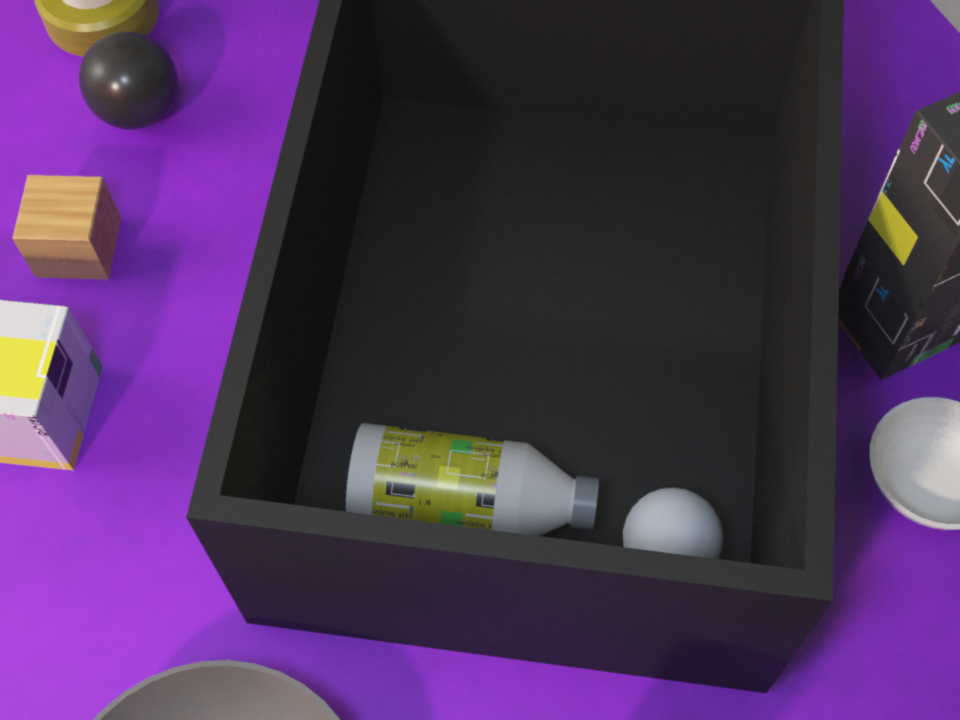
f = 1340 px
How far away from the viewer does the bottle at <464, 482> sit in inches? Number only.
29.5
Which is farther away in this picture, the spot at pixel <50, 59> or the spot at pixel <273, 609>?
spot at pixel <50, 59>
distance camera the spot at pixel <427, 202>
Answer in inches. Number only.
35.8
What's the as-the-crow-flies distance from the cube at <67, 227> to the ball at <674, 524> in inches? Number only.
16.6
Range to the ball at <674, 524> in inches? Number only.
29.1
What is the Euclidean distance between the spot at pixel <273, 609> and the spot at pixel <413, 432> in inches? Number only.
5.0
the depth at the cube at <67, 227> in inches? Number only.
33.4
